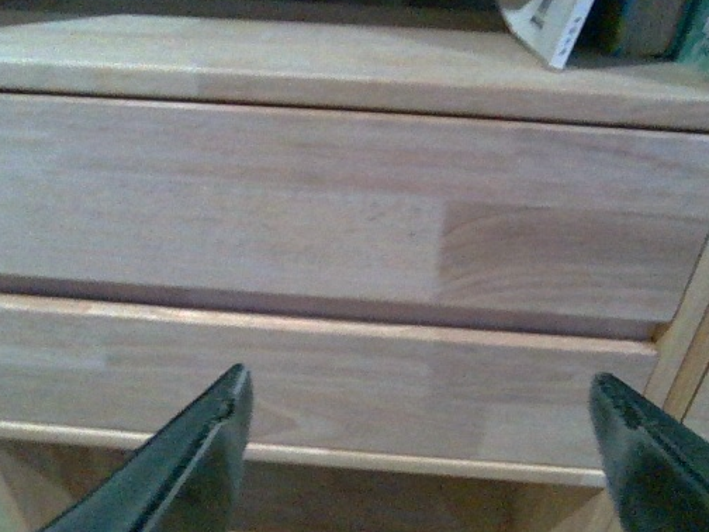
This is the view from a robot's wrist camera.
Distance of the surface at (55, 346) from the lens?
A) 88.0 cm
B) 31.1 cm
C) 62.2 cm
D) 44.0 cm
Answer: D
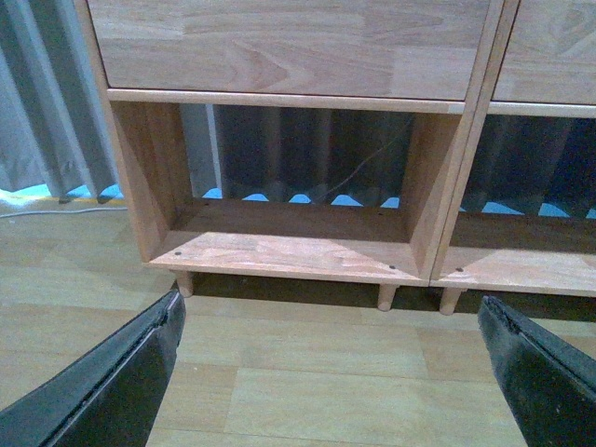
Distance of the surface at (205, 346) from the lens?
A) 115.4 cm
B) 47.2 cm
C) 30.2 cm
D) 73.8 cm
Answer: D
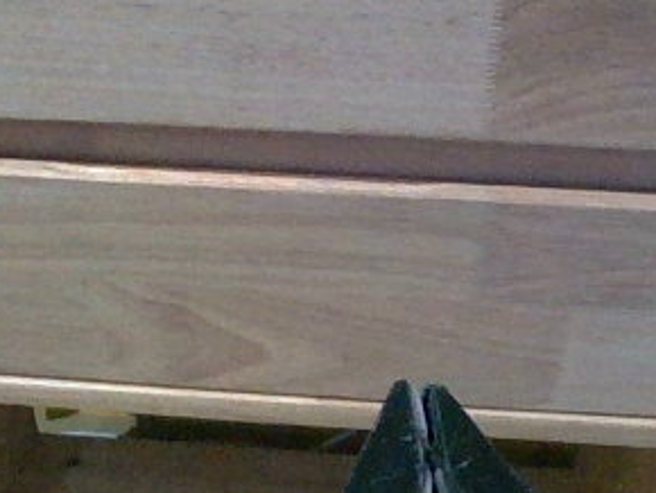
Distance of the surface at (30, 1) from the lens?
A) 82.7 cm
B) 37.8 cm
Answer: B
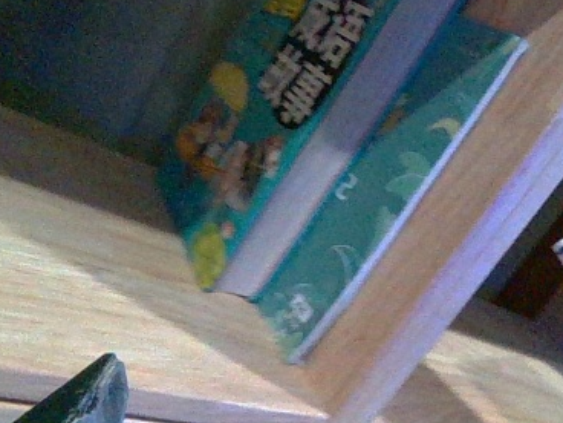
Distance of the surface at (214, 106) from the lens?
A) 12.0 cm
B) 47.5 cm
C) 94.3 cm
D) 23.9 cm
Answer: B
